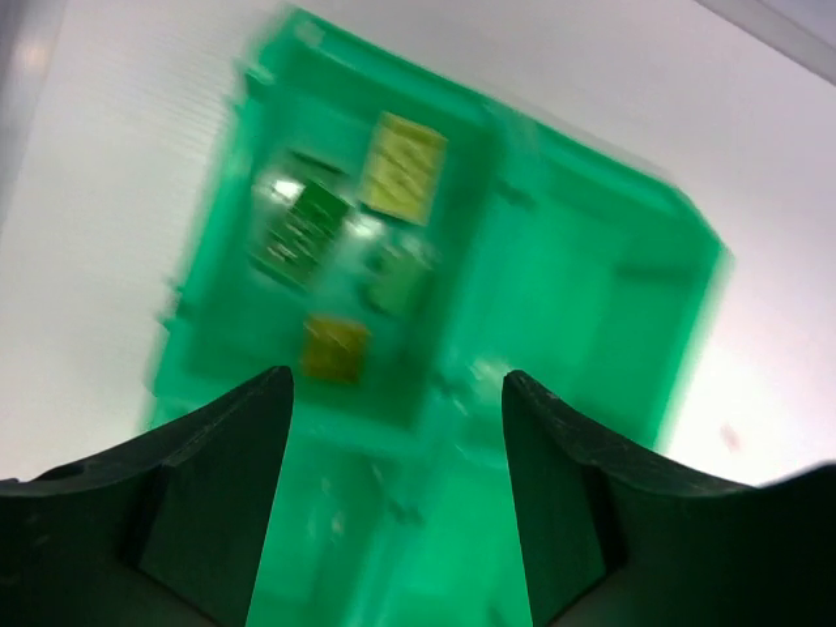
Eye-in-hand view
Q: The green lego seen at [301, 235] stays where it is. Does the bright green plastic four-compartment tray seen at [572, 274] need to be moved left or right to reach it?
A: left
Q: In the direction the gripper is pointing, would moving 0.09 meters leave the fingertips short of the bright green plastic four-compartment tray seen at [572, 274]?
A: yes
